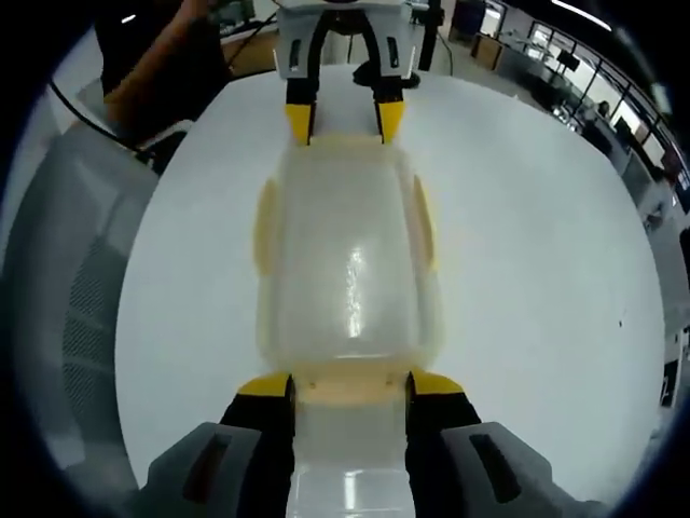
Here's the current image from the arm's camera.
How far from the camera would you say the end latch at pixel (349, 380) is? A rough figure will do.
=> 115 mm
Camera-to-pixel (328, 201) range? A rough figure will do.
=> 161 mm
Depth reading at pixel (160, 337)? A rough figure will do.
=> 130 mm
